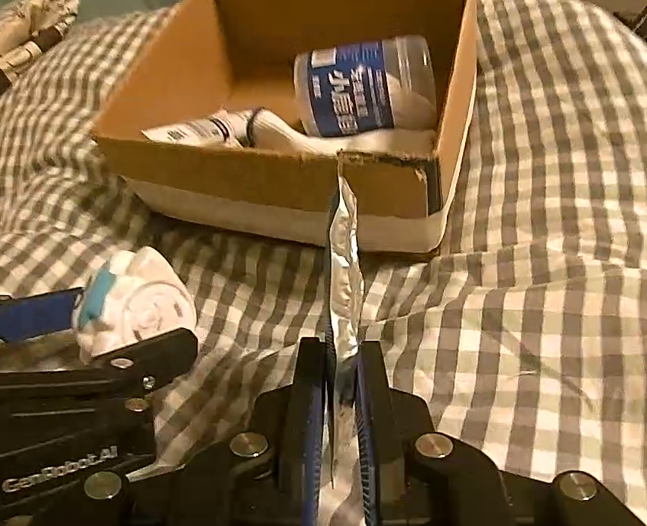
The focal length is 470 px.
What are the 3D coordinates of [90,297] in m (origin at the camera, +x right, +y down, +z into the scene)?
(-0.089, 0.014, 0.165)

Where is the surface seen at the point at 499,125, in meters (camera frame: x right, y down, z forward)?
(0.126, -0.098, 0.310)

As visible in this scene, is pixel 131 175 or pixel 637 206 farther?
pixel 131 175

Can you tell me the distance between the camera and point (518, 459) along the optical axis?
150mm

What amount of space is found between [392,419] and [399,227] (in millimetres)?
182

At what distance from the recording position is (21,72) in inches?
18.59

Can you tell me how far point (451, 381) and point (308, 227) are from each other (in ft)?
0.420

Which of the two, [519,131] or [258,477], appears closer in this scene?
[258,477]

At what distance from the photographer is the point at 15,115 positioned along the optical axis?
1.277 ft

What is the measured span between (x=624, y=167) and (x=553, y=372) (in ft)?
0.494

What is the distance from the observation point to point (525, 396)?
176 millimetres

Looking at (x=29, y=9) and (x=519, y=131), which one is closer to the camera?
(x=519, y=131)

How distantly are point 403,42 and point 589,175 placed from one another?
0.478 ft

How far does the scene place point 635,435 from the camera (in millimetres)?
147

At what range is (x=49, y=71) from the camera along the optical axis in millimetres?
404

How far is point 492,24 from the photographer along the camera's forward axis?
1.110 ft

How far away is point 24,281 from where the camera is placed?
10.02 inches

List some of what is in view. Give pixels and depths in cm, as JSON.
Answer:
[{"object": "blue-labelled jar", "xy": [366, 86], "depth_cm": 27.7}, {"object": "tube", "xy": [202, 129], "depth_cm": 30.8}]
